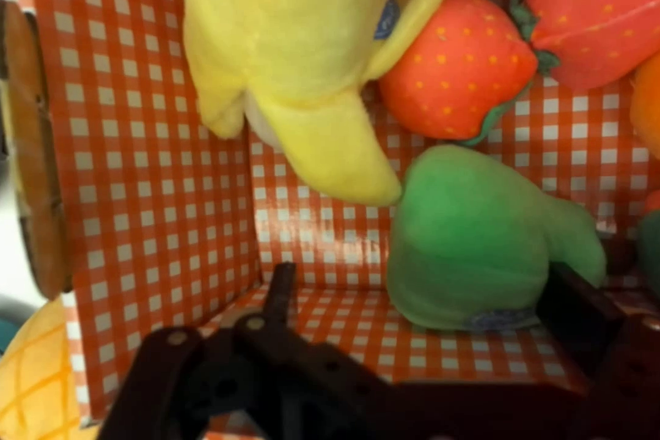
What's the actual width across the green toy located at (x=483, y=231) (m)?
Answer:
0.077 m
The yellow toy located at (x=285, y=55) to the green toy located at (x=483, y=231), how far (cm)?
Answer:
8.3 cm
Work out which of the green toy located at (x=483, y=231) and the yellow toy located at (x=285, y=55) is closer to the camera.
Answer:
the yellow toy
